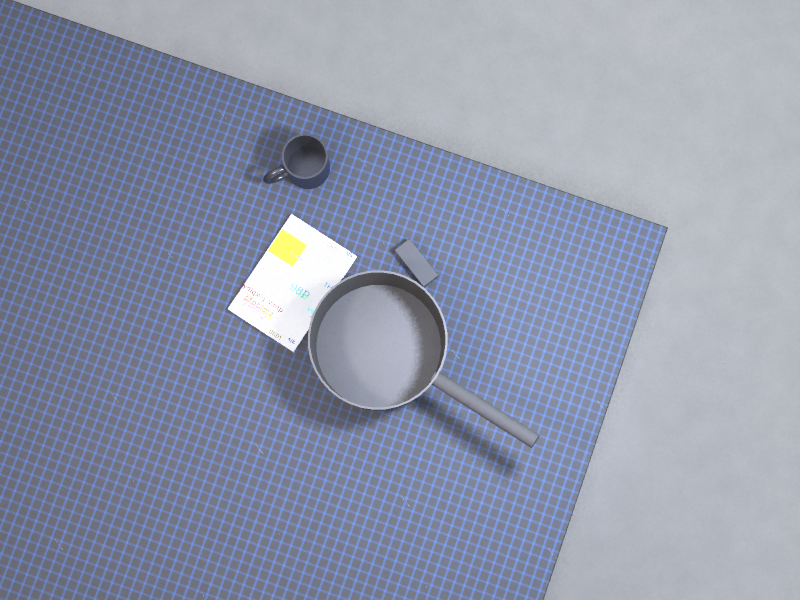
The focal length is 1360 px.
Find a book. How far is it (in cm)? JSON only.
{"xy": [291, 282], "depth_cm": 205.5}
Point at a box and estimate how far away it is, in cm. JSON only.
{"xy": [416, 263], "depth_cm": 204.6}
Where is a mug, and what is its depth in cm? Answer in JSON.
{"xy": [302, 163], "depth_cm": 208.3}
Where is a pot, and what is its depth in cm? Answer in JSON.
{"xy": [389, 347], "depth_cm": 204.9}
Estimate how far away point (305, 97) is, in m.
2.851
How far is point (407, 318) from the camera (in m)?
2.054
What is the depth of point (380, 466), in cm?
203.1
